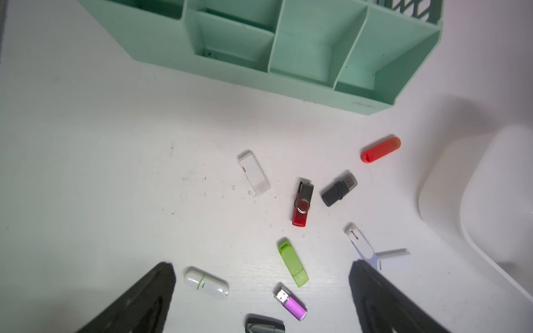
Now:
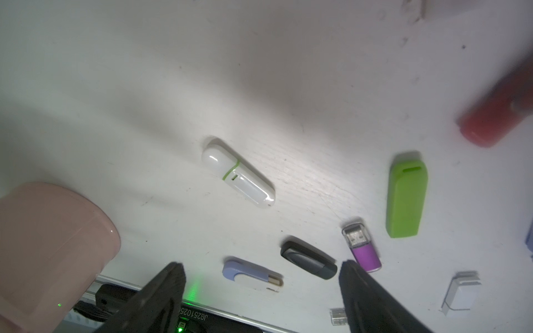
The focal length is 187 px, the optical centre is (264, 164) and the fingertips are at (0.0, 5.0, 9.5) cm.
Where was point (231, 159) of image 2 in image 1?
[199, 275]
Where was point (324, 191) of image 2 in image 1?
[254, 274]
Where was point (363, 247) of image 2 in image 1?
[289, 300]
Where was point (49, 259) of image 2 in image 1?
out of view
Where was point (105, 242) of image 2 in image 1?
out of view
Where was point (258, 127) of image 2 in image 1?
[209, 253]
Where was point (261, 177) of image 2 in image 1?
[218, 279]
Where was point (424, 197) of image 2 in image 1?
[297, 257]
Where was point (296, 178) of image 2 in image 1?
[237, 272]
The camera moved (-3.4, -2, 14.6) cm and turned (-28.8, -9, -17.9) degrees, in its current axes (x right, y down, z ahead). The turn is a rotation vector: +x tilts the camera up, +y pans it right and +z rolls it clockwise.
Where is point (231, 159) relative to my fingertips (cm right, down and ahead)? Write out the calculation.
In image 1: (199, 275)
Lens distortion: small
Without the rotation = (199, 275) rotated by (28.8, 9, 17.9) degrees = (224, 153)
Parallax in x = 224 - 231 = -7 px, too small to triangulate
Estimated depth ≈ 12.3 cm
Right of the camera = (x - centre x) × depth / focal length = (231 - 264) × 12.3 / 187 = -2.2 cm
Down from the camera = (y - centre y) × depth / focal length = (159 - 164) × 12.3 / 187 = -0.3 cm
From the fingertips = (right, down, depth) - fingertips = (-2.2, -0.3, 12.3) - (0.0, 5.0, 9.5) = (-2.2, -5.3, 2.8) cm
Would the fingertips close on that exact spot? no
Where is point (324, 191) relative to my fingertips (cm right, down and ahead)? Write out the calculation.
In image 1: (254, 274)
Lens distortion: small
Without the rotation = (254, 274) rotated by (28.8, 9, 17.9) degrees = (268, 168)
Parallax in x = 268 - 324 = -56 px
Pixels from centre = 268 - 264 = 4 px
Depth = (focal length × move right - pixels from centre × move ahead) / parallax = (187 × (-3.4) - 4 × 14.6) / (-56) = (-635.8 - 58.4) / (-56) = -694.2 / (-56) = 12.4 cm
Right of the camera = (x - centre x) × depth / focal length = (324 - 264) × 12.4 / 187 = 4.0 cm
Down from the camera = (y - centre y) × depth / focal length = (191 - 164) × 12.4 / 187 = 1.8 cm
From the fingertips = (right, down, depth) - fingertips = (4.0, 1.8, 12.4) - (0.0, 5.0, 9.5) = (4.0, -3.2, 2.9) cm
Would the fingertips close on that exact spot? no
